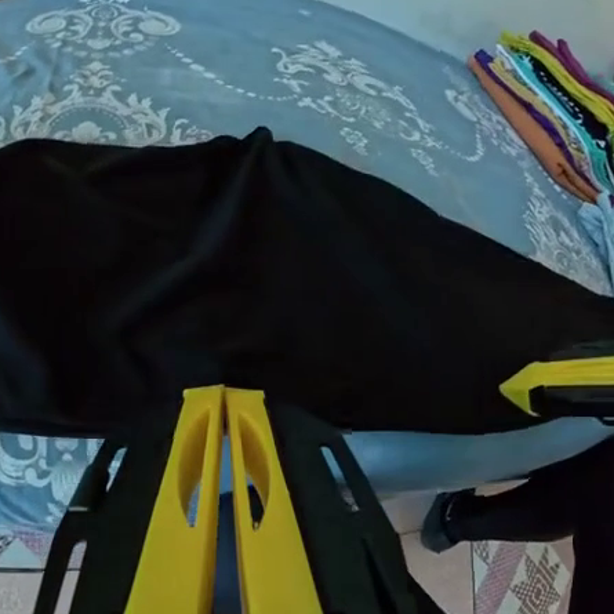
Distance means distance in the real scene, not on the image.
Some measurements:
Determine the distance from the spot at pixel <375, 409> to the spot at pixel <24, 117>. Reply in plain English.
approx 0.544 m
The spot at pixel <375, 409> or the spot at pixel <567, 319>: which one is nearer the camera? Reply in plain English.
The spot at pixel <375, 409>, by the look of it.
which one is more distant the spot at pixel <120, 313> or the spot at pixel <257, 297>
Reply in plain English.
The spot at pixel <257, 297>, by depth.
what is distance of the spot at pixel <268, 366> to the camera
Reply in plain English.
Its depth is about 0.326 m.
Distance of the spot at pixel <24, 117> from the lens? Reply in plain English.
Roughly 0.395 m from the viewpoint.
Estimate how far the spot at pixel <268, 366> lies from the spot at pixel <120, 313> in the physical scene. Reply in plain English.
Around 0.131 m.
Tell me the distance from the camera to the spot at pixel <342, 229>. Reply in plain English.
About 0.435 m.
